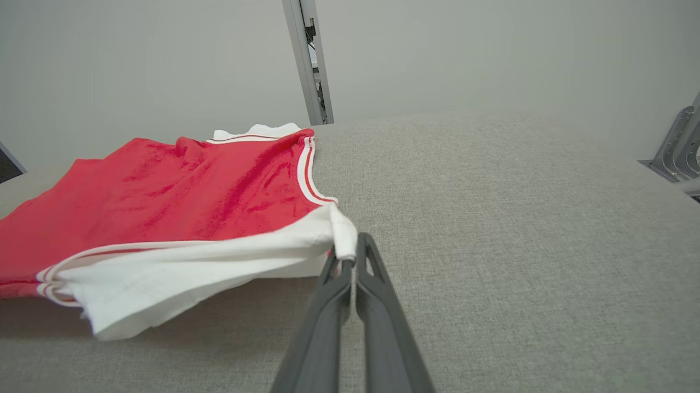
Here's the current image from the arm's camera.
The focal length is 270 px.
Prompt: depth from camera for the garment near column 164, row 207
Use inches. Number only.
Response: 10.4

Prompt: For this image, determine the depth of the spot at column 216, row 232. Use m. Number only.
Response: 0.230

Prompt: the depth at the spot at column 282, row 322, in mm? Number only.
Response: 173

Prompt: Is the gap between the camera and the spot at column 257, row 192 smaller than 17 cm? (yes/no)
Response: no

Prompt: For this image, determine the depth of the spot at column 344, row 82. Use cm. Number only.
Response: 68.4

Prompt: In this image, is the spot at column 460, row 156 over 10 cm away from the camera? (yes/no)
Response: yes

